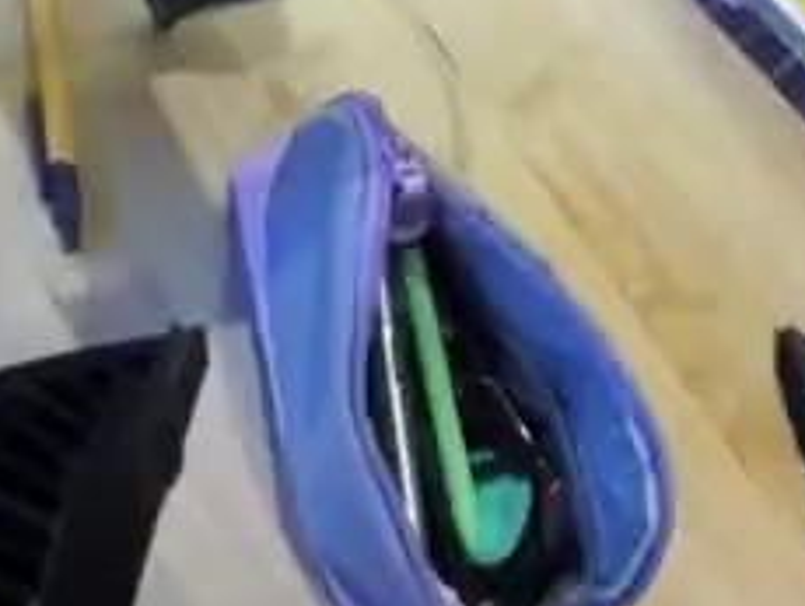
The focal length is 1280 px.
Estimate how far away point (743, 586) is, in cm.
54.2
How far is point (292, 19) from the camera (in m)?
0.556
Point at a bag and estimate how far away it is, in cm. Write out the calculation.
Pixel: (344, 194)
Edges: (278, 470), (573, 301)
Apparent span = sqrt((573 - 278)^2 + (470 - 301)^2) = 340 px
True span ≈ 12.0 cm
Distance from the camera = focal length * true span / apparent span = 1280 * 12.0 / 340 = 45.2 cm
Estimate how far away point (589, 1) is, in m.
0.635
